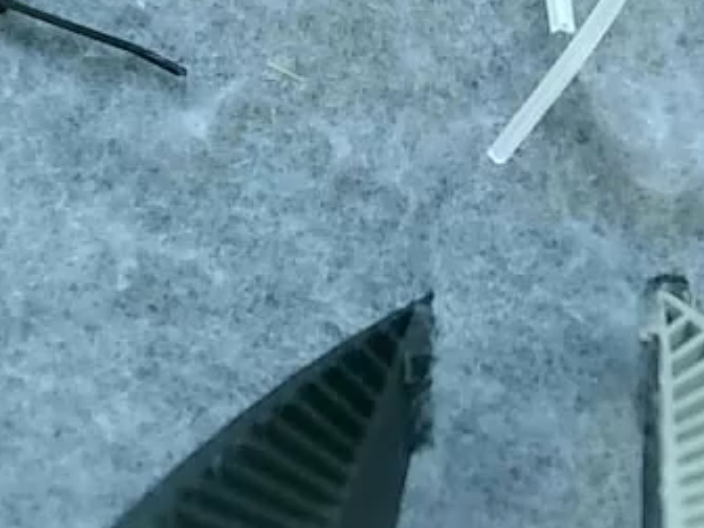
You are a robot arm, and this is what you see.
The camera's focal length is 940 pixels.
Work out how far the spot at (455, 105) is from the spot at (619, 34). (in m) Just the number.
0.025
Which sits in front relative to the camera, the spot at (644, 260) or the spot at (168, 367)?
spot at (644, 260)
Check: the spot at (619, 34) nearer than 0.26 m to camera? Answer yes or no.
Yes.
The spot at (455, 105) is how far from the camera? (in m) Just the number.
0.134
